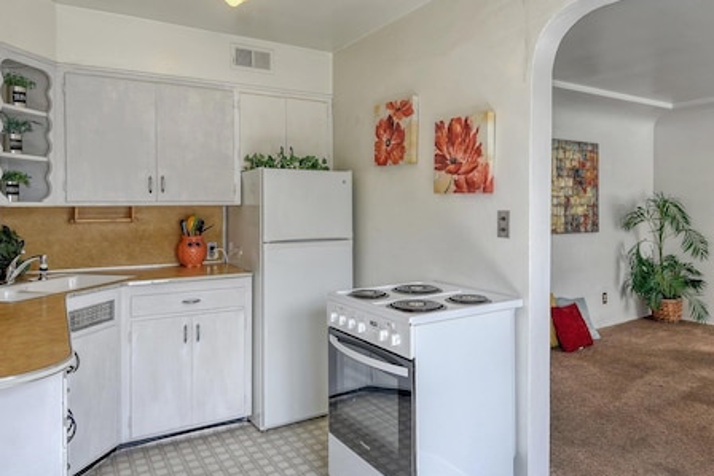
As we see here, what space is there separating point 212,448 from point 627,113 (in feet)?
18.0

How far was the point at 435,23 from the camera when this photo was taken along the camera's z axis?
2.82m

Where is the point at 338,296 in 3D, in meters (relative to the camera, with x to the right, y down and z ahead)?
(-0.09, 0.29, 2.52)

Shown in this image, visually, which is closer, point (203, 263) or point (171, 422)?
point (171, 422)

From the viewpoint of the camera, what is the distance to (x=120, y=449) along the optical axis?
3018 millimetres

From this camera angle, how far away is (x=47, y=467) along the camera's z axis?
56.5 inches

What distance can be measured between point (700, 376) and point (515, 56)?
11.1 ft

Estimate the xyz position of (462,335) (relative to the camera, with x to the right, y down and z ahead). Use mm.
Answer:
(446, 403, 2153)

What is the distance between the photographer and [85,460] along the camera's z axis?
2.70m

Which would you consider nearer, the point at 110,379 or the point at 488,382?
the point at 488,382

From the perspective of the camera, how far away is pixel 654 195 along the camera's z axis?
20.4ft

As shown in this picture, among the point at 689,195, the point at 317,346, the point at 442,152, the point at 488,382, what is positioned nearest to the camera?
the point at 488,382

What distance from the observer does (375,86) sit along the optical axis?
3.38 m

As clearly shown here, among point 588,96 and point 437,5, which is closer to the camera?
point 437,5

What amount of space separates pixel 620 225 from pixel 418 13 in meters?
4.20

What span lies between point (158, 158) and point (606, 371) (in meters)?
3.89

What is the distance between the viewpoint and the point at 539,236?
234 centimetres

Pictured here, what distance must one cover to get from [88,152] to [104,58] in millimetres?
603

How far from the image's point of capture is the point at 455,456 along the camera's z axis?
2134 millimetres

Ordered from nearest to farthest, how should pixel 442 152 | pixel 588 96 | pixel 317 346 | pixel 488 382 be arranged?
pixel 488 382, pixel 442 152, pixel 317 346, pixel 588 96

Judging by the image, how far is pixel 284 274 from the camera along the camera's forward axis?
3244 mm

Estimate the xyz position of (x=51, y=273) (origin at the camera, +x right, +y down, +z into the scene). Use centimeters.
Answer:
(-190, 21, 316)

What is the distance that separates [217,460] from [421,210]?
1.83m
